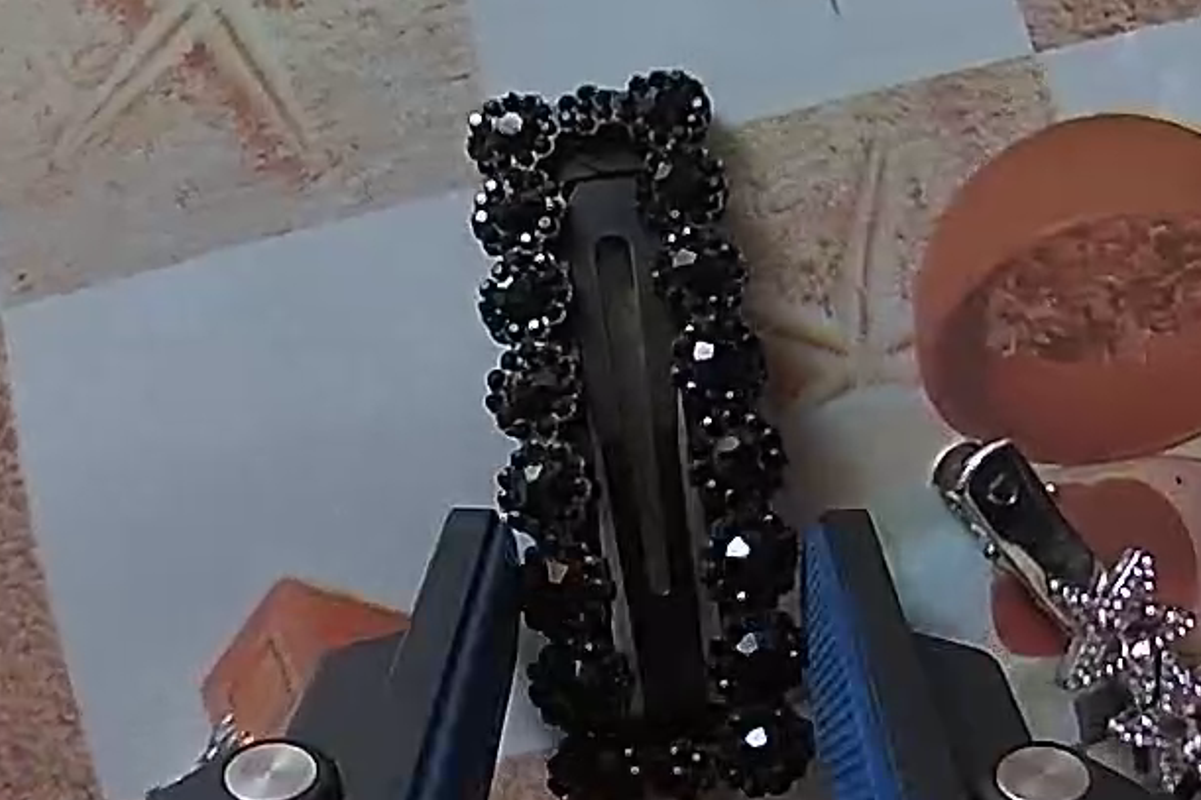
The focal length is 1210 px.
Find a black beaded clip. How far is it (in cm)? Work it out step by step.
Pixel: (639, 447)
Endpoints: (587, 87), (685, 798)
Span in pixels = √((685 - 587)² + (798 - 87)²) = 718 px
True span ≈ 7.9 cm
Distance = focal length · true span / span in pixels = 1210 · 7.9 / 718 = 13.3 cm
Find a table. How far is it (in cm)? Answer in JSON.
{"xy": [1137, 113], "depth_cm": 14.3}
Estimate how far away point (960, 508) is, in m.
0.132
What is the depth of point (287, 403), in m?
0.133
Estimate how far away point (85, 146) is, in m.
0.139
